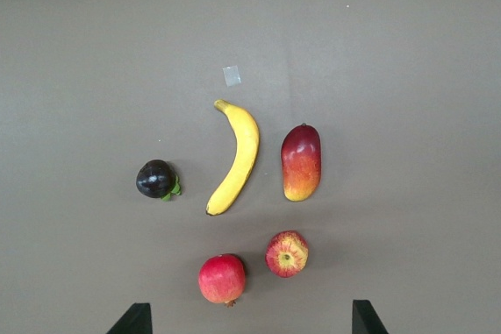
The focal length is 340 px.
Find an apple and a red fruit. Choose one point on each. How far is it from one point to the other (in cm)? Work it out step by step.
Apple: at (287, 247), depth ≈ 53.7 cm
Red fruit: at (221, 273), depth ≈ 54.0 cm
Gap across the image ≈ 11.3 cm
Depth gap = 54.0 − 53.7 = 0.3 cm
Distance = √(gap across the image² + depth gap²) = √(11.3² + 0.3²) = 11.3 cm
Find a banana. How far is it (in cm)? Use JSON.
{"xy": [244, 126], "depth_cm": 53.5}
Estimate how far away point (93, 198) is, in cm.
58.7
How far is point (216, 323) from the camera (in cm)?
61.7
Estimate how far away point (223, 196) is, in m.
0.55
